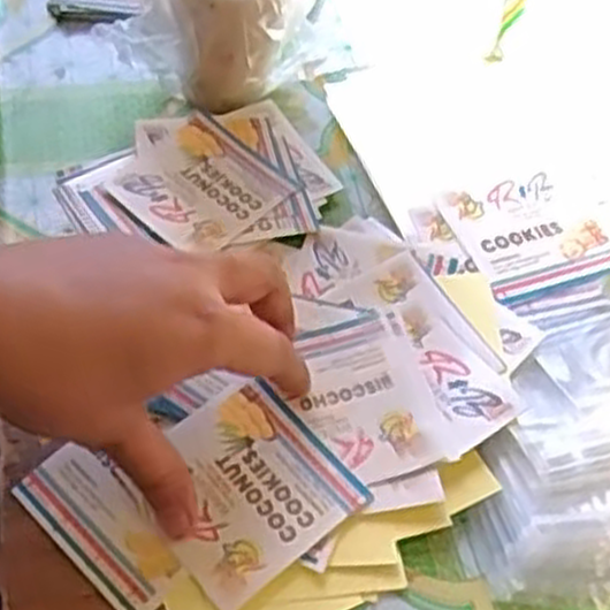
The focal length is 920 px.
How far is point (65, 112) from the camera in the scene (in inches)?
18.23

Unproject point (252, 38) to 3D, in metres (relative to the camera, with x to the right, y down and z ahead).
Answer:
(-0.025, -0.126, 0.426)

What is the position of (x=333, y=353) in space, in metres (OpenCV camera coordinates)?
(0.012, 0.020, 0.395)

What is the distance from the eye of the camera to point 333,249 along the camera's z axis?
43.0 centimetres

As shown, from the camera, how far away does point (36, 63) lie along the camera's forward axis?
0.483 metres

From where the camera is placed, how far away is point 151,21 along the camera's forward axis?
0.419m

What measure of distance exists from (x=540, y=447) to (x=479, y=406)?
2.7 cm

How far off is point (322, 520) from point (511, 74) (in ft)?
0.950

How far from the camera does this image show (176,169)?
439 mm

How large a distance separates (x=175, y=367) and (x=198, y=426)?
71 mm

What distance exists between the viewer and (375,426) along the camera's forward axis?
1.240 feet

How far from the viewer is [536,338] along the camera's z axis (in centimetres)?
40.2

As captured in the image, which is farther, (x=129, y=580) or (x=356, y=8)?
(x=356, y=8)

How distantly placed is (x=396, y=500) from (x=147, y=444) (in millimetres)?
102

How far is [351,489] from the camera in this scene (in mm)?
363

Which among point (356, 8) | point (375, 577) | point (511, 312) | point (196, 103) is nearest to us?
point (375, 577)

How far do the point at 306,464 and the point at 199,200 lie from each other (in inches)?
5.42

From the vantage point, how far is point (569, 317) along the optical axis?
41.1cm

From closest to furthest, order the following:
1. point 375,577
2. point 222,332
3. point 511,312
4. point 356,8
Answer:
1. point 222,332
2. point 375,577
3. point 511,312
4. point 356,8

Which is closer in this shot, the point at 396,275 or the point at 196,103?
the point at 396,275

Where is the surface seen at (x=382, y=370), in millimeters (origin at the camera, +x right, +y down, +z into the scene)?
(32, 27, 392)

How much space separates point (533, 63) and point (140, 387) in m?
0.331

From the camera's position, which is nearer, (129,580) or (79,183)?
(129,580)
